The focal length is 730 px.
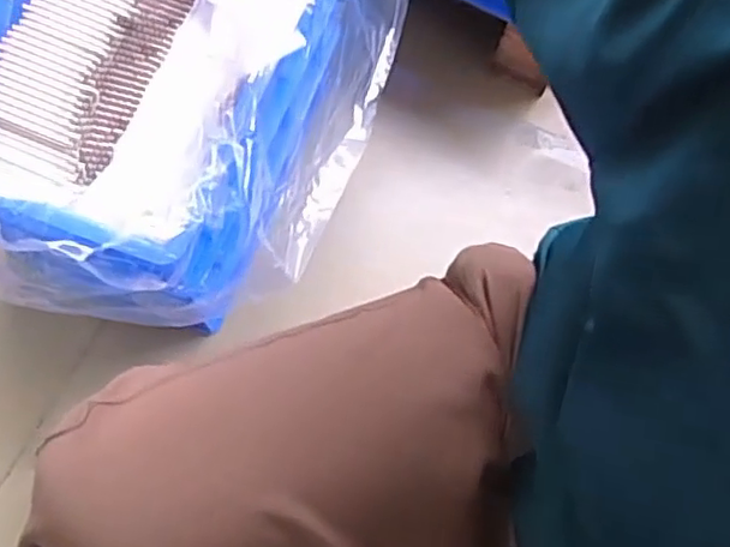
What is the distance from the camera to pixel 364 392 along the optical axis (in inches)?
17.14

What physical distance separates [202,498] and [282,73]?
40.1 cm

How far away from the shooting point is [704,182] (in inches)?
9.29

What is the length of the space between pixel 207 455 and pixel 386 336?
139mm

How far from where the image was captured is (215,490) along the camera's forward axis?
1.236 feet

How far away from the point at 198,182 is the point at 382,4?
13.10 inches

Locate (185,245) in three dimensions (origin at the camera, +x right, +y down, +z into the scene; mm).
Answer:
(-145, -23, 579)

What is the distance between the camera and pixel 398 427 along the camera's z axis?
43.1 cm

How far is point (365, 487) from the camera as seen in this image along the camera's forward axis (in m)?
0.413

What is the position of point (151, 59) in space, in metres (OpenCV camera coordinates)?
(-0.223, -0.223, 0.735)

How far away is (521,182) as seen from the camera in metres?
0.917

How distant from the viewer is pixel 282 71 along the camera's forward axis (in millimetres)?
645

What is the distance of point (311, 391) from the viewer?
0.428 m

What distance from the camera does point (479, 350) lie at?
0.465 meters

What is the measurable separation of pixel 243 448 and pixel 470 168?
0.703m

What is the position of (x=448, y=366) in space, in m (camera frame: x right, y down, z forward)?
(0.049, 0.056, 0.456)

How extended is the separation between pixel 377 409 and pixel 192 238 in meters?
0.233
